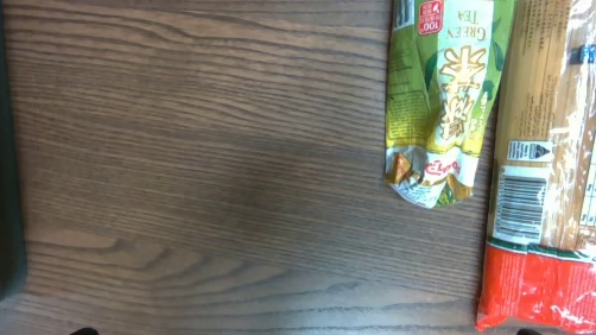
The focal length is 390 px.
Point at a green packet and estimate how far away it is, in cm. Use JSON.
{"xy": [449, 37], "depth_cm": 18.7}
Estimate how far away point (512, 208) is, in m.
0.221
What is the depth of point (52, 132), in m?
0.284
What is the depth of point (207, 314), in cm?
30.2
